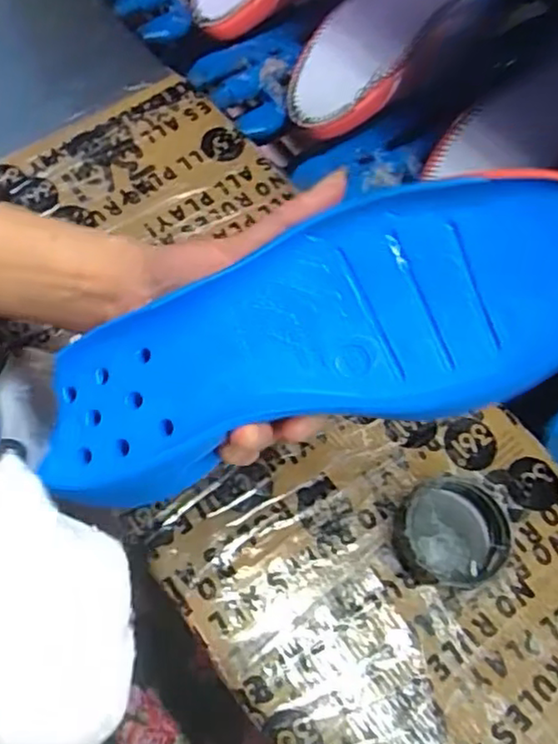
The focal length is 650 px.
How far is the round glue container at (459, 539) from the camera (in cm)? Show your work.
Opposite edges: (392, 532), (510, 532)
Actual size: about 6.9 cm
Apparent size = 510 - 392 = 118 px
Depth = focal length * actual size / apparent size = 650 * 6.9 / 118 = 38.0 cm
